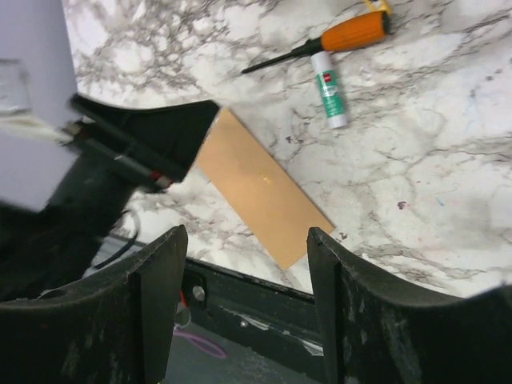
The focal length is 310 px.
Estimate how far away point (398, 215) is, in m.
0.338
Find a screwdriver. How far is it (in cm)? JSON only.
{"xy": [362, 31], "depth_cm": 29.4}
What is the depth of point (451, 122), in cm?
29.1
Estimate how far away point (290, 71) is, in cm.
37.4
